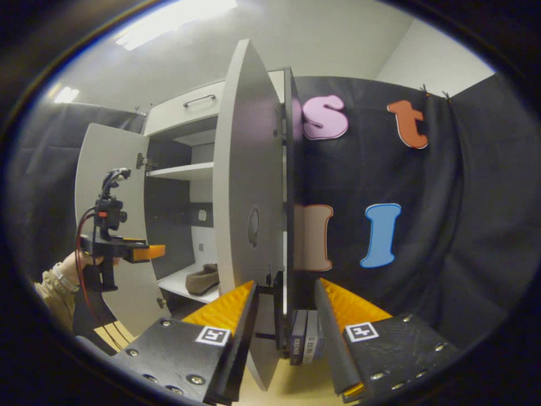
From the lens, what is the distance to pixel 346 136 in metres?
0.57

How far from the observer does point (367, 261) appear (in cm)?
57.1

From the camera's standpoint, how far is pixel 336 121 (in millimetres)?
575

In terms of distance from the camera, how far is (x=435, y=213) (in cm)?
49.7

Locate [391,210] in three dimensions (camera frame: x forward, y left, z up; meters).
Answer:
(0.546, -0.438, -0.029)

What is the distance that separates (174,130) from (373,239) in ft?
2.65

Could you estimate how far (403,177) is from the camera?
0.53m

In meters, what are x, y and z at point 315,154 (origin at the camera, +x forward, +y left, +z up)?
(0.600, -0.156, 0.194)

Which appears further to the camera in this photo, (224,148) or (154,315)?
(154,315)

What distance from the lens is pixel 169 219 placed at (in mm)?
650

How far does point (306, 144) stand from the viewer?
60.4 centimetres

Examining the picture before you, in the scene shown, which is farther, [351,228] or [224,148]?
[351,228]

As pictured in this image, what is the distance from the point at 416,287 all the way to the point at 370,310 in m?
0.80

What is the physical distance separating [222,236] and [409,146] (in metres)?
0.74

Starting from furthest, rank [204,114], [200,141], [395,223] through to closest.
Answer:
[200,141] > [395,223] > [204,114]

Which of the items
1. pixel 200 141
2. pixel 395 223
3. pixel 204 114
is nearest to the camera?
pixel 204 114

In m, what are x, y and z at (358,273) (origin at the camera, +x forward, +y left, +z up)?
(0.579, -0.332, -0.304)

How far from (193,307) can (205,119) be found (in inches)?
32.15

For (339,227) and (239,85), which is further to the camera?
(339,227)

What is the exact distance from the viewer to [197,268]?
2.432 feet

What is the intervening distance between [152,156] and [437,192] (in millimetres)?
1103

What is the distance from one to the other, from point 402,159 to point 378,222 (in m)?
0.29

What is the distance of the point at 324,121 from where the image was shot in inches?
23.03
